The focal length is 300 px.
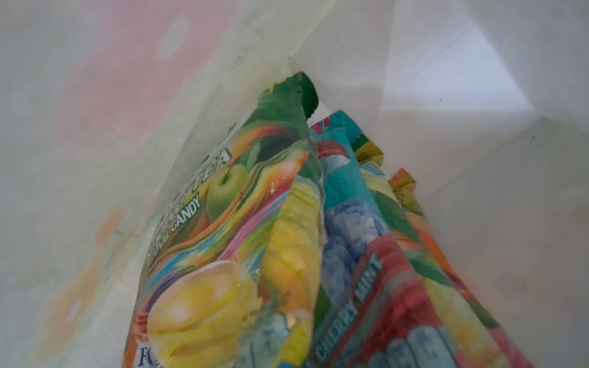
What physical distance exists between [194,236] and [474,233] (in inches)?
5.70

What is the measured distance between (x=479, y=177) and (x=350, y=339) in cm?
11.5

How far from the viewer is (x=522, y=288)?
0.15m

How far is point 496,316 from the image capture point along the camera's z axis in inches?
6.17

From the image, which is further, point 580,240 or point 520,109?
point 520,109

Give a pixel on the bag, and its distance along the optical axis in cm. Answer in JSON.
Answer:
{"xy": [535, 239], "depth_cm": 15.7}

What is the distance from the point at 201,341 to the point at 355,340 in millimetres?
53

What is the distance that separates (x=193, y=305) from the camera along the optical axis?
0.286ft

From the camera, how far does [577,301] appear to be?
5.65 inches

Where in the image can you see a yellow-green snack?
(294, 248)

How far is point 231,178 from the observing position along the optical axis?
0.357 feet

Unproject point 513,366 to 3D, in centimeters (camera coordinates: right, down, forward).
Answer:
(6.5, 5.1, 9.7)

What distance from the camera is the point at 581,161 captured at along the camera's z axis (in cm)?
15.5

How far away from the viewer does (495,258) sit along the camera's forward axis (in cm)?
16.3

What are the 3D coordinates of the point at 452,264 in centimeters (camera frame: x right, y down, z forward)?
(8.2, 4.1, 17.3)

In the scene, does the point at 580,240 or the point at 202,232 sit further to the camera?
the point at 580,240

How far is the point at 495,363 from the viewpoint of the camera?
0.10m

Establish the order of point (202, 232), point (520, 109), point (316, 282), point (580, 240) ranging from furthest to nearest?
point (520, 109), point (580, 240), point (202, 232), point (316, 282)

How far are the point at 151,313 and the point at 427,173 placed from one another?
6.36 inches
